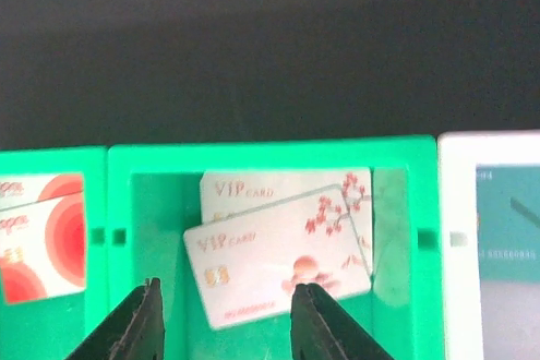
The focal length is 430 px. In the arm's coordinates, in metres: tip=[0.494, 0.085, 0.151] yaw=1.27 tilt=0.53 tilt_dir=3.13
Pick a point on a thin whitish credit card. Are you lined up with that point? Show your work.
Thin whitish credit card: pixel (252, 256)
Going straight down, the gripper lands at: (266, 233)
Error right in the image ~ -0.008 m
Error up in the image ~ -0.013 m
Image right, in the arm's axes = (cos(yaw), sin(yaw)) = (cos(1.27), sin(1.27)) = (0.296, 0.955)
Image up, in the arm's axes = (-sin(yaw), cos(yaw)) = (-0.955, 0.296)
Move = error right * image right + error up * image up = -0.008 * (0.296, 0.955) + (-0.013) * (-0.955, 0.296) = (0.010, -0.011) m
New position = tip + move = (0.494, 0.085) + (0.010, -0.011) = (0.504, 0.074) m
Length of the move = sqrt(0.010**2 + (-0.011)**2) = 0.015 m
Lined up (within 0.02 m)? 0.015 < 0.02, so yes
